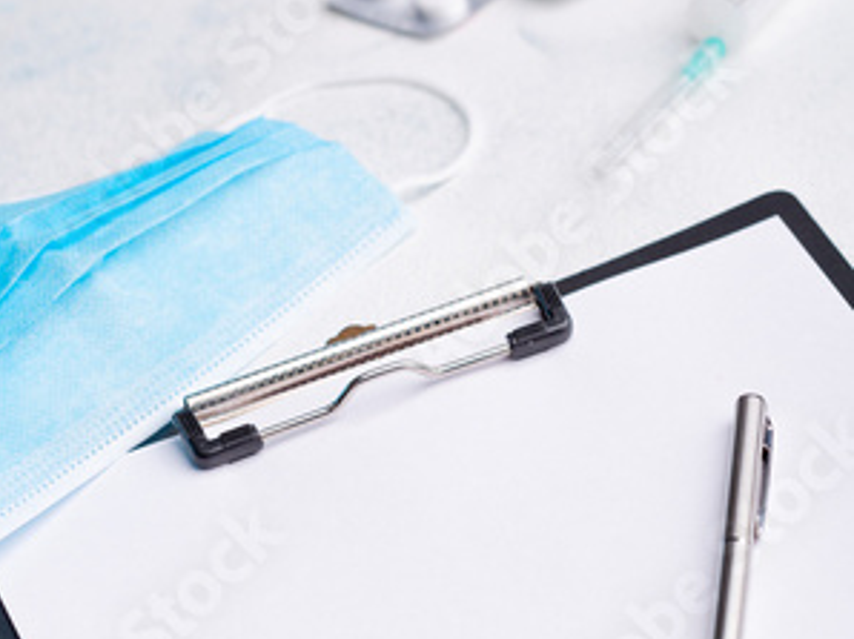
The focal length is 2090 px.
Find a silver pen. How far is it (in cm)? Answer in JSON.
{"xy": [735, 580], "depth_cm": 53.4}
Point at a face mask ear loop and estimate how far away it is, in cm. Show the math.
Location: (411, 181)
Edges: (279, 93), (468, 156)
Span in the image = sqrt((468 - 279)**2 + (156 - 93)**2) = 199 px
Real span ~ 6.1 cm
Depth = focal length * real span / span in the image = 2090 * 6.1 / 199 = 64.1 cm
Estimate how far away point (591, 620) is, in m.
0.537
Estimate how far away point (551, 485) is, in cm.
56.1
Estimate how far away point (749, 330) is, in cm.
58.7
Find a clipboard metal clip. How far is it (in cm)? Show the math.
Location: (376, 359)
Edges: (179, 431), (560, 299)
Span in the image = sqrt((560 - 179)**2 + (431 - 299)**2) = 403 px
Real span ~ 11.1 cm
Depth = focal length * real span / span in the image = 2090 * 11.1 / 403 = 57.6 cm
